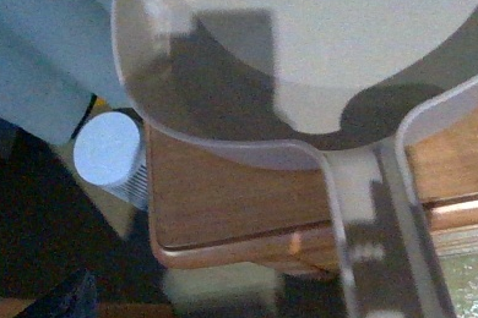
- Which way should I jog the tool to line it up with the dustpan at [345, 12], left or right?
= right
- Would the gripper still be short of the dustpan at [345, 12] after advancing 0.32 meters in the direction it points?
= Nope
